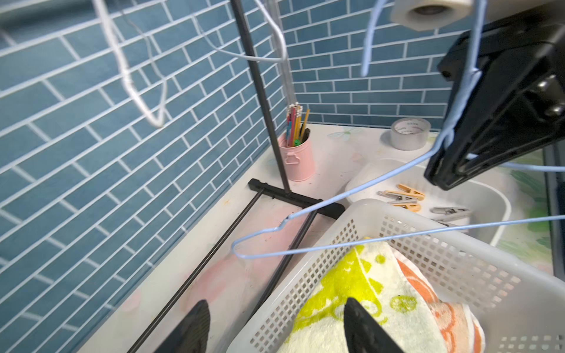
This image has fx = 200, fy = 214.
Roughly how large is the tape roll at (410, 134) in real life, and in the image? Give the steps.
Real span: about 10.4 cm
Edges: (409, 117), (409, 151)
Span in the image = 151 - 117 = 34 px
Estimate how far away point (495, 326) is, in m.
0.270
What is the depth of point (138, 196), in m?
0.486
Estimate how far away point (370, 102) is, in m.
0.686
